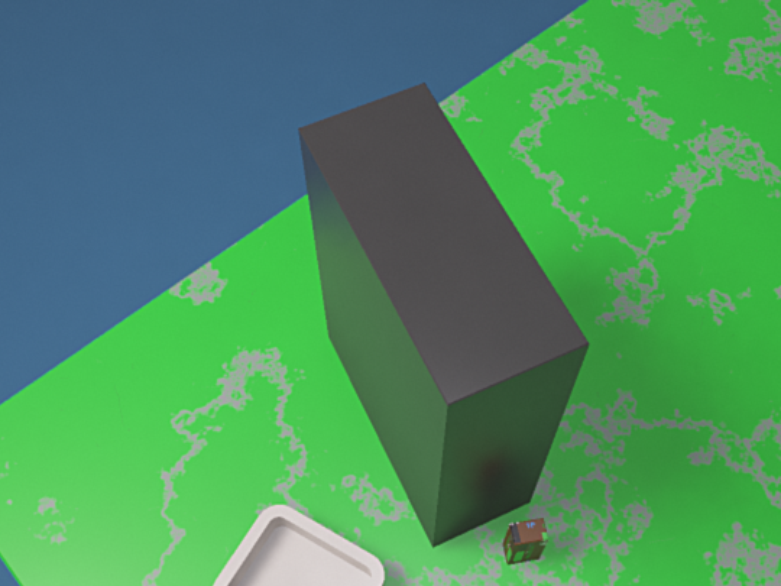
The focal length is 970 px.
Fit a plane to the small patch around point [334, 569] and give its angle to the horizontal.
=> approx. 0°
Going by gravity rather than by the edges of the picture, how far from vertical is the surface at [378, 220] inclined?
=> approx. 90°
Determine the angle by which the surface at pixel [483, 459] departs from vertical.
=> approx. 0°
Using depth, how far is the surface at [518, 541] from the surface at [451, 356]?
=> approx. 21 centimeters
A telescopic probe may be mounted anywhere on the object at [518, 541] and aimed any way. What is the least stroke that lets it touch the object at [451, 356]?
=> approx. 2 centimeters
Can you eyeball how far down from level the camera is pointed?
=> approx. 60°
